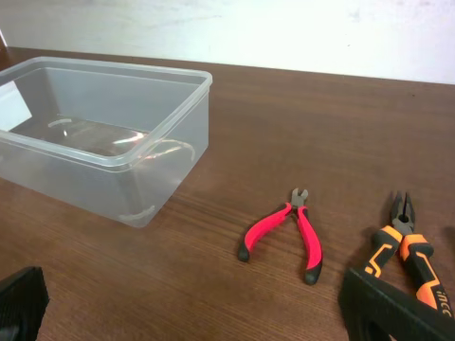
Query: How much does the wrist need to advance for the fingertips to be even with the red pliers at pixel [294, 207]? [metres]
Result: Measured along the approach axis, the fingertips are short of the red pliers at pixel [294, 207] by 0.195 m.
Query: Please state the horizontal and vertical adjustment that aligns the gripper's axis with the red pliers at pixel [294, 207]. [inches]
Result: Aligning the claw with the red pliers at pixel [294, 207] in the end effector's frame takes 4.1 in right and 3.7 in down.
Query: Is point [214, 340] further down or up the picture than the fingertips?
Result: Point [214, 340] is further down in the picture.
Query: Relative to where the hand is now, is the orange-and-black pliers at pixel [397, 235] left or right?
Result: Relative to my fingers, the orange-and-black pliers at pixel [397, 235] is on my right.
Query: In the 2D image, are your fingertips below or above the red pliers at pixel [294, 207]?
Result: The fingertips appear below the red pliers at pixel [294, 207] in the 2D image.
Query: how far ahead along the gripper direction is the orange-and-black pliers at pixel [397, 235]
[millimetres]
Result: Along the gripper's pointing direction, the orange-and-black pliers at pixel [397, 235] lies ahead of the fingertips by 140 mm.
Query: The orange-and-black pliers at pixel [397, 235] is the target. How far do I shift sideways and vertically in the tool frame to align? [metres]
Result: The sideways and vertical offset from the gripper's axis to the orange-and-black pliers at pixel [397, 235] is 0.174 m right and 0.086 m down.
